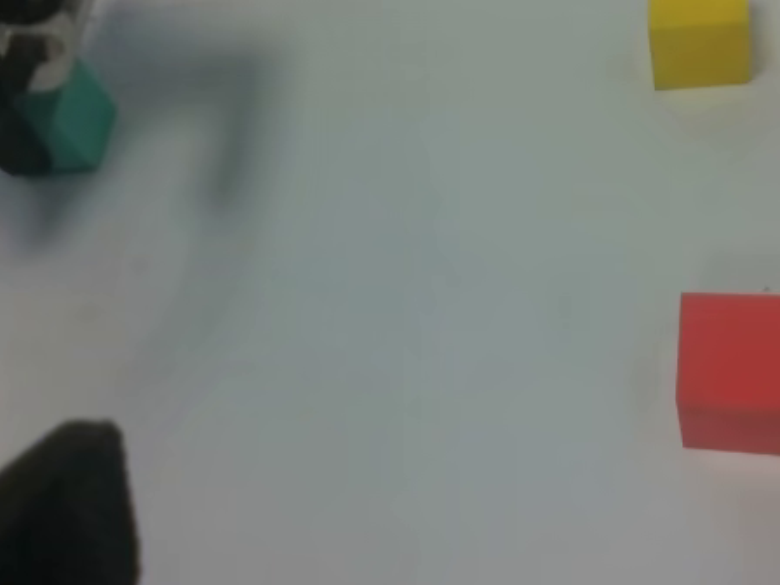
What's the straight-line gap from fingertip to the plain matte yellow cube at (x=700, y=44)? Roughly is fine. About 31 cm
how far is the hand from the red block at (x=744, y=340) at the finger tips
Roughly is fine. About 21 cm
